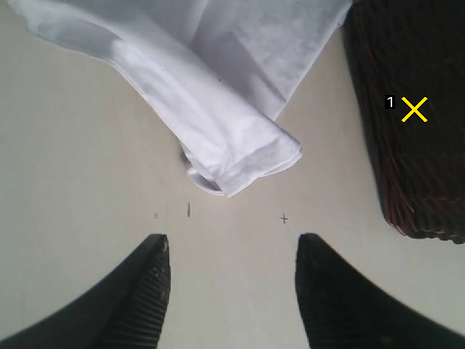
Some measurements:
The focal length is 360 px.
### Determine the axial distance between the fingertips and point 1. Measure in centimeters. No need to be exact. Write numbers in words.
Twenty-four centimetres

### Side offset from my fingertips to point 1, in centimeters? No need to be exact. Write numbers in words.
Right: eighteen centimetres

